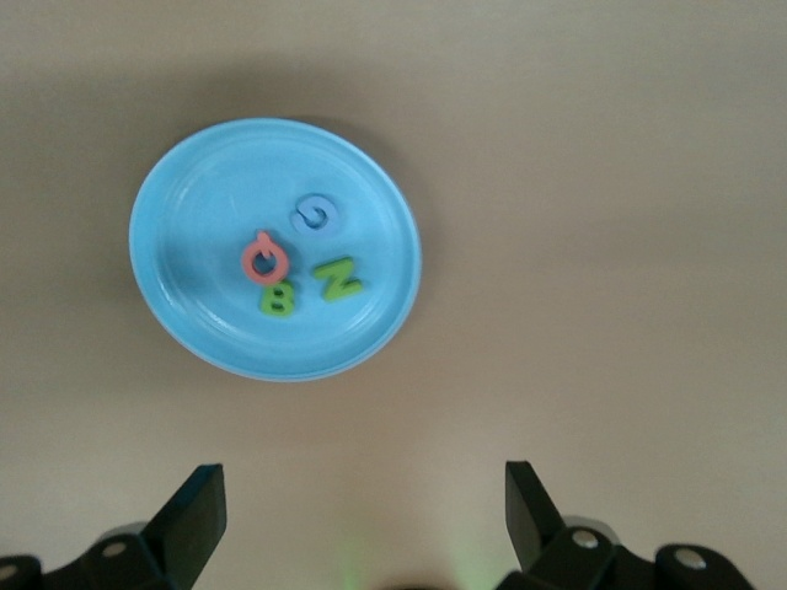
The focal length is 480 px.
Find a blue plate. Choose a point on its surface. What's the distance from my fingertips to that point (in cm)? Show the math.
Where the fingertips would meet: pixel (365, 470), depth ≈ 16.4 cm
Blue plate: pixel (250, 184), depth ≈ 32.3 cm
Ahead = object depth - fingertip depth = 32.3 - 16.4 = 15.9 cm
Right of the fingertips ≈ -8.9 cm
Down from the fingertips ≈ -13.6 cm
Total distance = √(ahead² + right² + down²) = √(15.9² + (-8.9)² + (-13.6)²) = 22.7 cm
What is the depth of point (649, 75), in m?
0.313
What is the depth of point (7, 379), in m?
0.389
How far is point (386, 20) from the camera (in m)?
0.287
